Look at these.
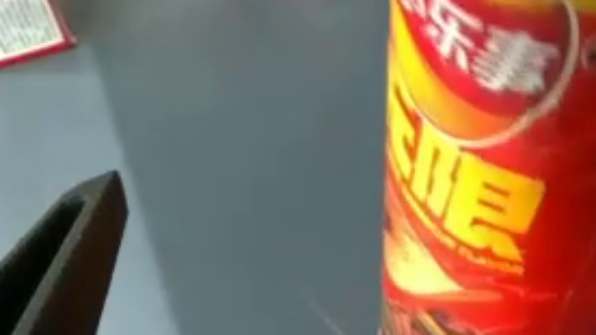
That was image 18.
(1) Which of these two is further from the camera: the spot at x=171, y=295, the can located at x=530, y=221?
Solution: The spot at x=171, y=295
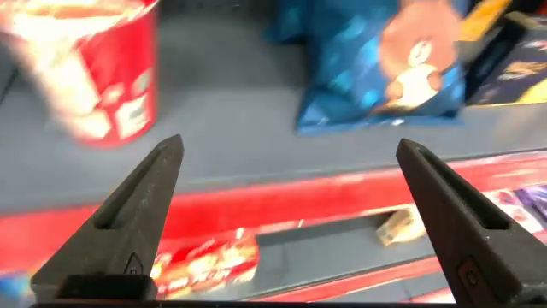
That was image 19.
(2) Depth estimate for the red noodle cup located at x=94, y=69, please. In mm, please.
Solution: Approx. 170 mm
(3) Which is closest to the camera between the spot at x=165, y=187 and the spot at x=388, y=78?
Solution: The spot at x=165, y=187
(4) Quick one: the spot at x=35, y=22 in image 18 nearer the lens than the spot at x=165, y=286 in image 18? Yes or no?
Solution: No
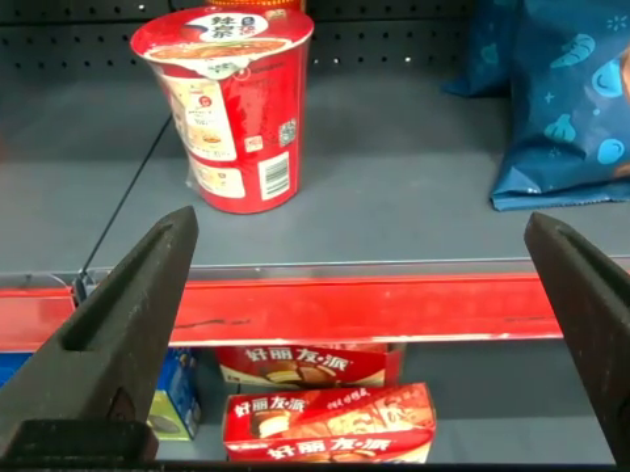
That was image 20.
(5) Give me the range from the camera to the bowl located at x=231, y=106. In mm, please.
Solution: Approx. 226 mm
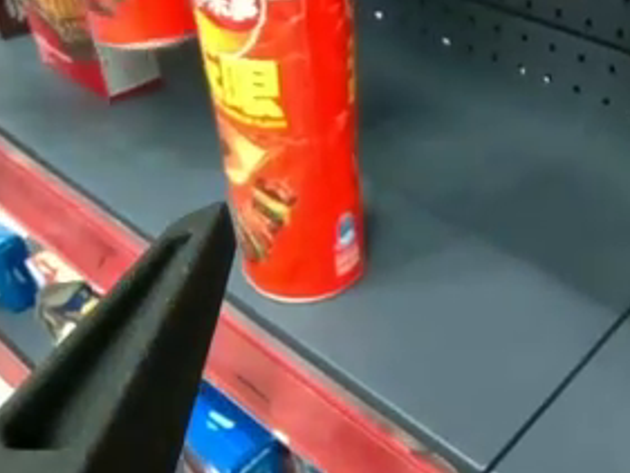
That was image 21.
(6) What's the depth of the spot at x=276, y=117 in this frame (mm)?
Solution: Approx. 313 mm
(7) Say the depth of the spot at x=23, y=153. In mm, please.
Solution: Approx. 514 mm
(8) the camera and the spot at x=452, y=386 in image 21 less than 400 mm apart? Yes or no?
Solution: Yes
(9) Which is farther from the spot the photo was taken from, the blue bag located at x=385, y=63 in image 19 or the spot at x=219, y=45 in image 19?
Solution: The spot at x=219, y=45 in image 19
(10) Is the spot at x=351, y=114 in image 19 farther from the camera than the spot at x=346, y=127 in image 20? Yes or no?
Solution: No
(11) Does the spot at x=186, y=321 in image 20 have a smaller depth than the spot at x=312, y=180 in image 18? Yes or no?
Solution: Yes
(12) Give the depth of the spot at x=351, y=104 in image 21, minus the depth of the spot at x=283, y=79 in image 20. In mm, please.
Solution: 93 mm
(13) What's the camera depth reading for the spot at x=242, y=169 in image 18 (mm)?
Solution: Approx. 318 mm
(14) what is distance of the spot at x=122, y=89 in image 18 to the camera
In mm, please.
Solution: Approx. 356 mm
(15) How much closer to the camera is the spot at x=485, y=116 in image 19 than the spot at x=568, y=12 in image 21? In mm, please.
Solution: 157 mm
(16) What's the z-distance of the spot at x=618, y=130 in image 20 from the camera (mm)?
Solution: Approx. 235 mm
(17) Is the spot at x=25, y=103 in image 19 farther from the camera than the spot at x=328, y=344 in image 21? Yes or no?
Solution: No
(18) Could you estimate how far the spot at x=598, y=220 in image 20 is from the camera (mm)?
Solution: Approx. 255 mm
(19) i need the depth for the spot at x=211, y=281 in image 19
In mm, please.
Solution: Approx. 495 mm
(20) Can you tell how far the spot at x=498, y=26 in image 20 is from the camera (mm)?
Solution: Approx. 387 mm
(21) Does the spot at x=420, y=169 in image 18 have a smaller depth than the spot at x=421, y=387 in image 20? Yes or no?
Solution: Yes
